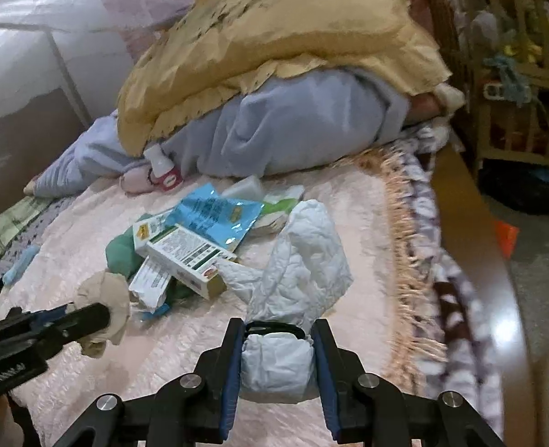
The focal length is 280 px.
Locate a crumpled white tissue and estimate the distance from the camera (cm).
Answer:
(298, 261), 11.6 cm

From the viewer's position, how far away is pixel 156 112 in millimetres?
524

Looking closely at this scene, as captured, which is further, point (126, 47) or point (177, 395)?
point (126, 47)

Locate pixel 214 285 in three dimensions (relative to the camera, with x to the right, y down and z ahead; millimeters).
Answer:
(-61, 62, 275)

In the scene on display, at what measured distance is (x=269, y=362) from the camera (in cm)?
9.5

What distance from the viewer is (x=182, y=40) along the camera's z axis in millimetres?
458

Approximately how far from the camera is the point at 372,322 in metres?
0.20

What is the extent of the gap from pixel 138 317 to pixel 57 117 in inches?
80.16

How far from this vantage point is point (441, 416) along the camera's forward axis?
0.05 m

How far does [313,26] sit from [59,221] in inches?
35.12

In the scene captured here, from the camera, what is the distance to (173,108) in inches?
19.76

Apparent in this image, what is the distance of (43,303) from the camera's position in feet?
1.34

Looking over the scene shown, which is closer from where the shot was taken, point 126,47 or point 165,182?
point 165,182

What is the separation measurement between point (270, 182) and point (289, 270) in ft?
1.09

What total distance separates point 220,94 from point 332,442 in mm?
483

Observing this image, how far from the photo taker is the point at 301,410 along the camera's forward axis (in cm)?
15.9

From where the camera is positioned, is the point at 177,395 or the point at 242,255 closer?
the point at 177,395

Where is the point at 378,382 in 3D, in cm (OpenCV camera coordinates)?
(3.2, 4.7, 7.1)
